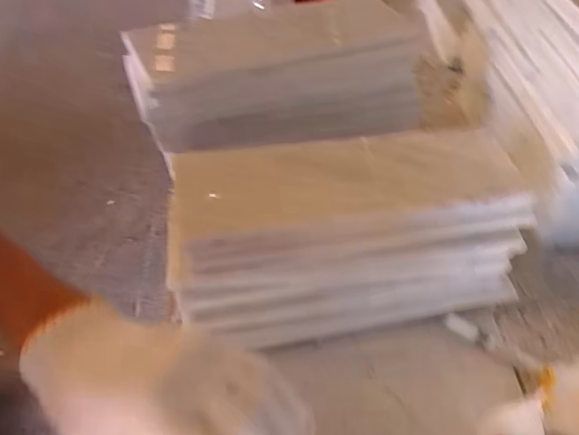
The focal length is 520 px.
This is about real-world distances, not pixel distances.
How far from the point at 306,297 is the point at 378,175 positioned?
0.418 ft

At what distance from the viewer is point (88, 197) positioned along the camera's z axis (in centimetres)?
188.3

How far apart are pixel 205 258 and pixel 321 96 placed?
0.244 meters

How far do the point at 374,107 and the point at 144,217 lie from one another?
1303 mm

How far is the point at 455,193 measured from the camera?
1.462 feet

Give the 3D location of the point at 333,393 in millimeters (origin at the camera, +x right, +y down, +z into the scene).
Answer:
(40, 157, 466)

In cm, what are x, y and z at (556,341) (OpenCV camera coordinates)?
(27.3, 12.7, 51.7)

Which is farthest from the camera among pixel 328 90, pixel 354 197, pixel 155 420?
pixel 328 90

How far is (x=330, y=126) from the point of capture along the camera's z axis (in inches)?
24.11

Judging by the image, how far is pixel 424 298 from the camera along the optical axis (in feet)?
1.632

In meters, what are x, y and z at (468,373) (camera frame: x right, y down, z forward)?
(0.166, 0.144, 0.472)

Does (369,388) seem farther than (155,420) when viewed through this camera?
Yes

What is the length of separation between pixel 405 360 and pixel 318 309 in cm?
9.6

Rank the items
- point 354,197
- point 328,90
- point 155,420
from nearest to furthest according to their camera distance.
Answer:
1. point 155,420
2. point 354,197
3. point 328,90

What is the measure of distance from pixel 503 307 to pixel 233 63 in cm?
38.3

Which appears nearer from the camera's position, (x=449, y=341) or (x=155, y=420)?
(x=155, y=420)

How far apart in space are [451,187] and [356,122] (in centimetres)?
19.9

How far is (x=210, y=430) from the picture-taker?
0.240 meters

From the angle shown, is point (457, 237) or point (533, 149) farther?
point (533, 149)

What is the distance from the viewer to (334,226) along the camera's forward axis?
1.400 ft

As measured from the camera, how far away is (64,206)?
6.337 feet

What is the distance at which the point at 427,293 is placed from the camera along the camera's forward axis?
1.620ft

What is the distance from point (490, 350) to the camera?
483 mm
